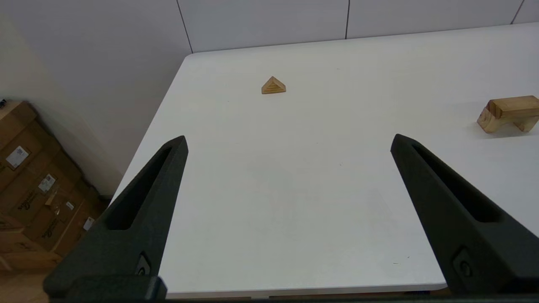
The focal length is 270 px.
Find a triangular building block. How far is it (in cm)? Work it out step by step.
Position in the image: (273, 86)
Edges: (263, 85), (283, 83)
Size in pixels = √((283 − 263)² + (85 − 83)²) = 20 px
Actual size ≈ 4.0 cm
Depth = focal length × actual size / size in pixels = 270 × 4.0 / 20 = 54.0 cm
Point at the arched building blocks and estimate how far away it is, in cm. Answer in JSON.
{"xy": [492, 122], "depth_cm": 38.7}
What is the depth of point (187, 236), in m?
0.326
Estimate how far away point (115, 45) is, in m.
0.694
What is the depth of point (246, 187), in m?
0.371
